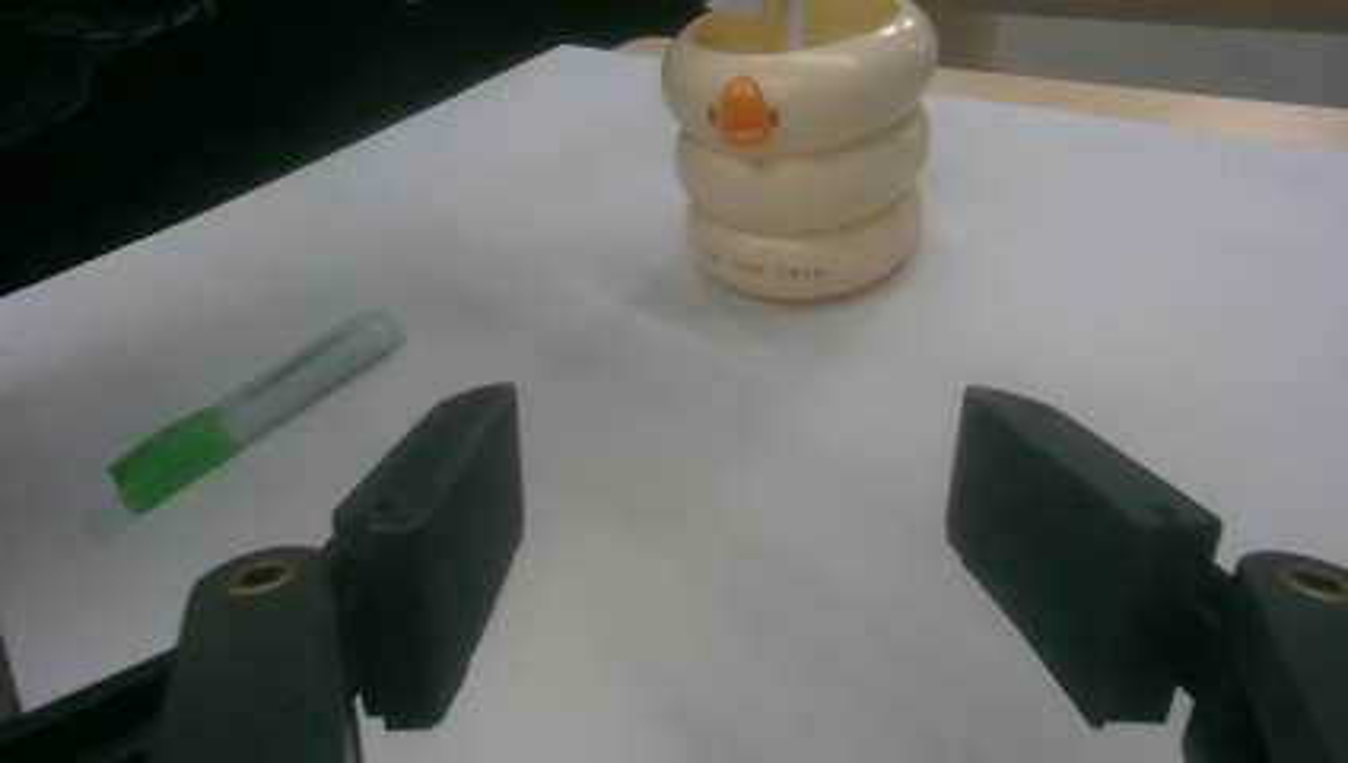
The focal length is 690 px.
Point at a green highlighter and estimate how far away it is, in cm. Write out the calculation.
Location: (255, 405)
Opposite edges: (242, 388), (269, 430)
Apparent size = sqrt((269 - 242)^2 + (430 - 388)^2) = 50 px
Actual size: about 2.1 cm
Depth = focal length * actual size / apparent size = 690 * 2.1 / 50 = 29.0 cm
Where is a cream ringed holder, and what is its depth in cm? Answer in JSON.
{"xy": [799, 151], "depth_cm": 24.1}
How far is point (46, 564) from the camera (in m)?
0.247
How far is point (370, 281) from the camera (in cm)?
36.2
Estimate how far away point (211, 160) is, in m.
0.516
